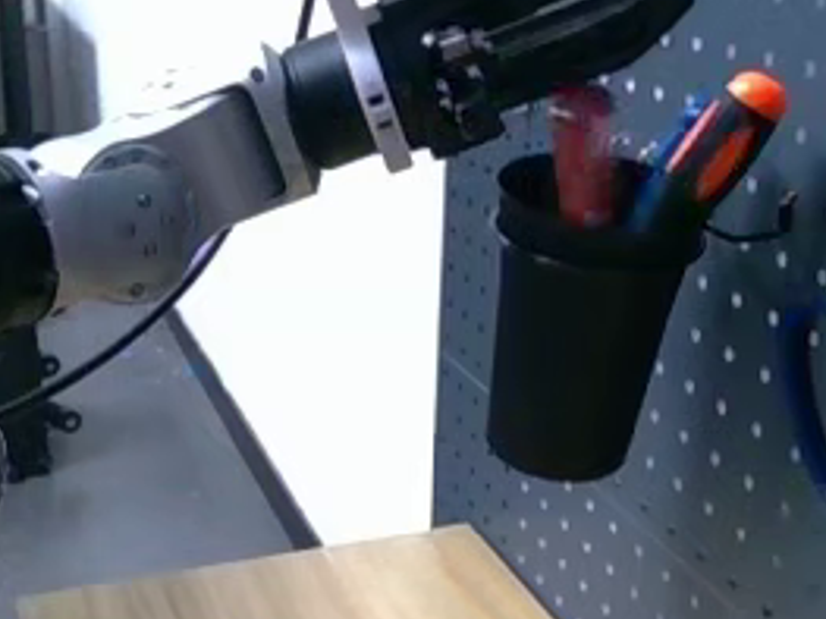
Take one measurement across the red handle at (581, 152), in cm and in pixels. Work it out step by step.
True span ≈ 4.9 cm
Edge pixels: (578, 89), (586, 224)
Span in the image = √((586 − 578)² + (224 − 89)²) = 135 px
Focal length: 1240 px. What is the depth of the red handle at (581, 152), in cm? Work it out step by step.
Depth = focal length × true span ÷ span in the image = 1240 × 4.9 ÷ 135 = 45.0 cm
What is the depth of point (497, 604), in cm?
71.1
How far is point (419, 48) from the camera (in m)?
0.423
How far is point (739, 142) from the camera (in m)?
0.424
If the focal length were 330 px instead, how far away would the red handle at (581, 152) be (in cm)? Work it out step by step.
Depth = focal length × true span ÷ span in the image = 330 × 4.9 ÷ 135 = 12.0 cm
